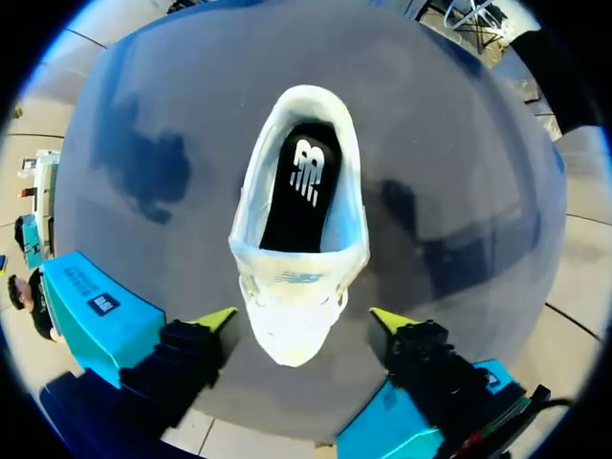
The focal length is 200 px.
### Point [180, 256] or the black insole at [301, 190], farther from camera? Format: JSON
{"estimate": "point [180, 256]"}

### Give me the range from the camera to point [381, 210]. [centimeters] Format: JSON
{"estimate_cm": 22.9}

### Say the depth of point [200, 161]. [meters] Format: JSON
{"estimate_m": 0.228}

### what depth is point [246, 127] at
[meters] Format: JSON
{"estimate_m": 0.220}

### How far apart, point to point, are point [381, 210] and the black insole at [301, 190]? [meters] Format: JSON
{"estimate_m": 0.103}

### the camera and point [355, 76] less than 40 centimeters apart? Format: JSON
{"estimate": true}

